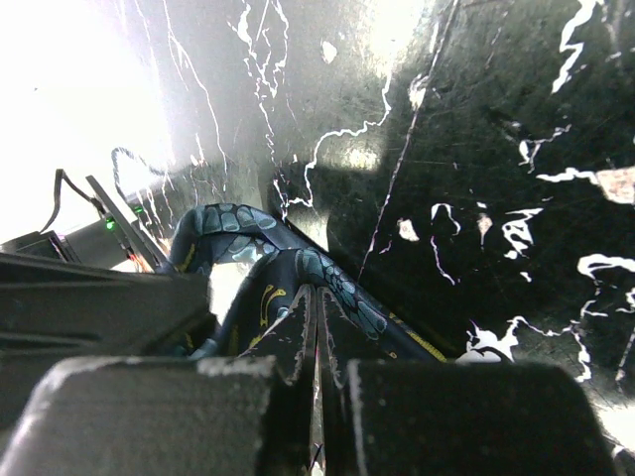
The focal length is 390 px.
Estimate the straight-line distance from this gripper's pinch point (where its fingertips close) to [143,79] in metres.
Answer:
0.145

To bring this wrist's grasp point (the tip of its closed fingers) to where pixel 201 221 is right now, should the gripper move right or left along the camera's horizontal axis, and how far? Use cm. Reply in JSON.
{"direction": "left", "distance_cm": 4.8}

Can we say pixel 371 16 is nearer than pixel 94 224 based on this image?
Yes

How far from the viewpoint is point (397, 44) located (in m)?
0.079

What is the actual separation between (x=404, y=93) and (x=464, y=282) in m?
0.047

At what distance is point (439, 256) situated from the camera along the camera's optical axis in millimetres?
99

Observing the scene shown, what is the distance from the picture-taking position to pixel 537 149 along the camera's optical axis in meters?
0.068

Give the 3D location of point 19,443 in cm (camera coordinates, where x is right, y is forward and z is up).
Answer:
(-2.4, 3.0, -1.6)

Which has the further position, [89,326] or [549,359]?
[89,326]

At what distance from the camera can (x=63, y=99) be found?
0.409m

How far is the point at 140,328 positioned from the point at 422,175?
88 mm

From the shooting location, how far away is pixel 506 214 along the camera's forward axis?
78 mm

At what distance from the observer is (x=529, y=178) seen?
0.071 metres

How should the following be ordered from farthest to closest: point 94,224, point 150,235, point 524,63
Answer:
point 94,224 → point 150,235 → point 524,63

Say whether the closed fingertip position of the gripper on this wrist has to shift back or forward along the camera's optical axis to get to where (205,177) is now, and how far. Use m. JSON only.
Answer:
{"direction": "forward", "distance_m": 0.048}

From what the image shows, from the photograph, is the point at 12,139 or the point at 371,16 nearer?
the point at 371,16

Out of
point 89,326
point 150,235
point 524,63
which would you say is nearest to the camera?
point 524,63

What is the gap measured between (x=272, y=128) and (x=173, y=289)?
61 mm

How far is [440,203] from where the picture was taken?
90mm

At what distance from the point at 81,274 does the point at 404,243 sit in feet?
0.315

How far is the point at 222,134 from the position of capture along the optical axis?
0.523 ft

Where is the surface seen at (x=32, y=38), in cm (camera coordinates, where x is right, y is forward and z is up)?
(-28.2, 37.5, 19.9)

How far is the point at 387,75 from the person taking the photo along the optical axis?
84 mm

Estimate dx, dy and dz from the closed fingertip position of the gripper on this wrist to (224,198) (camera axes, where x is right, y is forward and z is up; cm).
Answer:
(-4.6, 4.3, 4.1)

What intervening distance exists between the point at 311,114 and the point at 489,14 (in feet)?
0.185

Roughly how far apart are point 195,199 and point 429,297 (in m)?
0.164

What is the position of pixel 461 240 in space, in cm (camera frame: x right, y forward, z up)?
(3.3, 9.1, 0.0)
